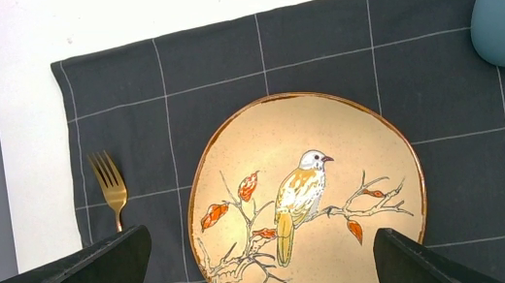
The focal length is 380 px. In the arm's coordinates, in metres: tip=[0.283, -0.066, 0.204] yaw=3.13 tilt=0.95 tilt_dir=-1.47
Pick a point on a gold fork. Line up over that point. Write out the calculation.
Gold fork: pixel (116, 190)
Spot straight below the gripper: (303, 223)
Gap right in the image ≈ -0.181 m
Gap up in the image ≈ 0.031 m
Image right, in the arm's axes = (cos(yaw), sin(yaw)) = (cos(3.13), sin(3.13)) = (-1.000, 0.012)
Image up, in the arm's axes = (-sin(yaw), cos(yaw)) = (-0.012, -1.000)
Move = gap right · image right + gap up · image up = -0.181 · (-1.000, 0.012) + 0.031 · (-0.012, -1.000) = (0.181, -0.033) m
New position = tip + move = (0.283, -0.066) + (0.181, -0.033) = (0.464, -0.099) m
Distance to move = √(0.181² + (-0.033)²) = 0.184 m
Lined up before the move (within 0.02 m)? 0.184 ≥ 0.02, so no
